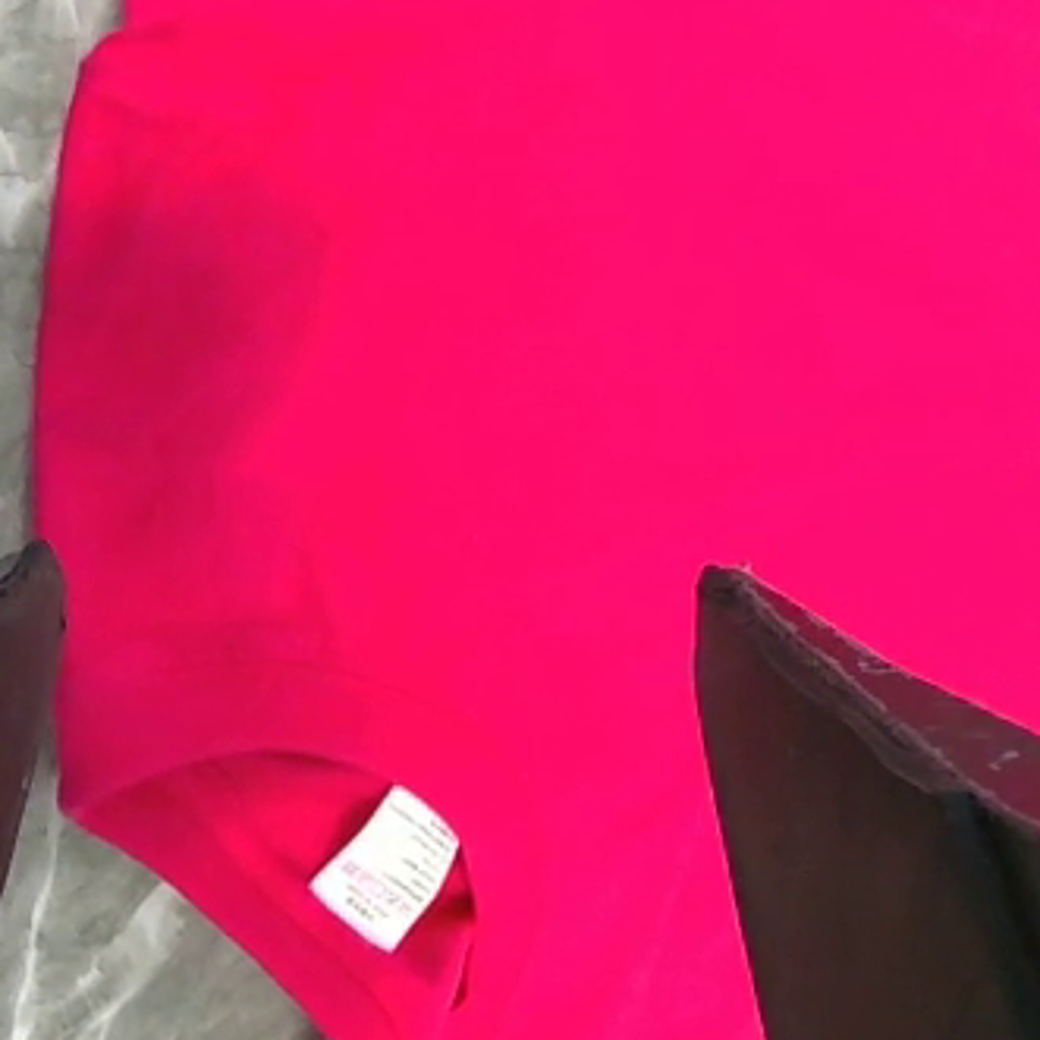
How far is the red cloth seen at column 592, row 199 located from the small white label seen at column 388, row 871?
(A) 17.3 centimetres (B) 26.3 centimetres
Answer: (A) 17.3 centimetres
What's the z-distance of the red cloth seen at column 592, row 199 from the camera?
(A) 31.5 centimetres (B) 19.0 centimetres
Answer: (A) 31.5 centimetres
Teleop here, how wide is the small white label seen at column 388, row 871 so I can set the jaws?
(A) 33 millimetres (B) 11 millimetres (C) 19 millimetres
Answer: (A) 33 millimetres
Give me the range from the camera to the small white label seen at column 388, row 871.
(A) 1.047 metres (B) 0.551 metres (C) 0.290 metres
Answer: (C) 0.290 metres
